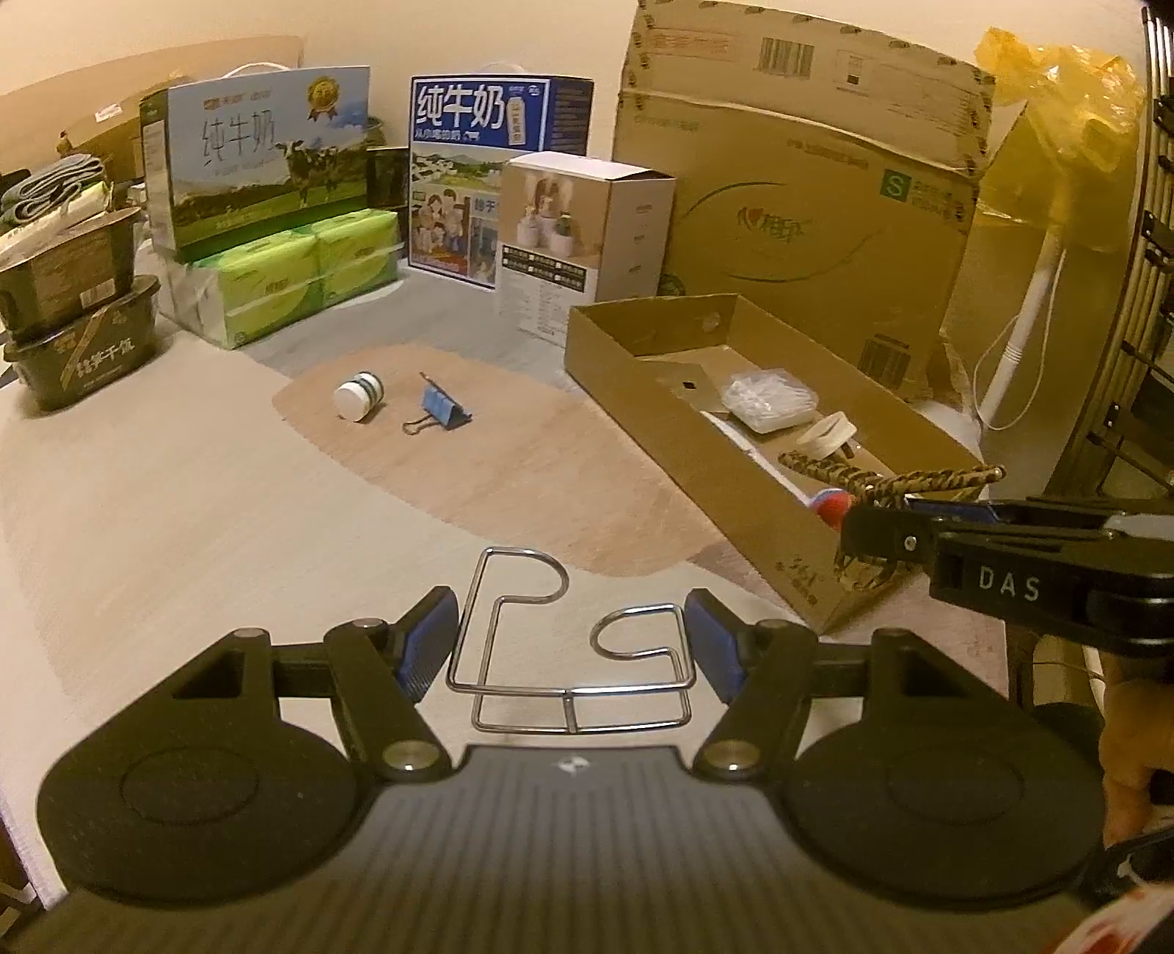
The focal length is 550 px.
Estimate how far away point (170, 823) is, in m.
0.04
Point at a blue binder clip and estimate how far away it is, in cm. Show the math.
Location: (442, 409)
Endpoints: (410, 435), (447, 394)
Size in pixels = √((447 - 410)² + (435 - 394)²) = 55 px
True size ≈ 4.4 cm
Depth = focal length · true size / size in pixels = 550 · 4.4 / 55 = 44.0 cm
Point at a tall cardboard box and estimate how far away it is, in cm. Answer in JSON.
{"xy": [825, 153], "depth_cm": 43.3}
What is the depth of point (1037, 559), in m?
0.10
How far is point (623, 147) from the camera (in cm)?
54.2
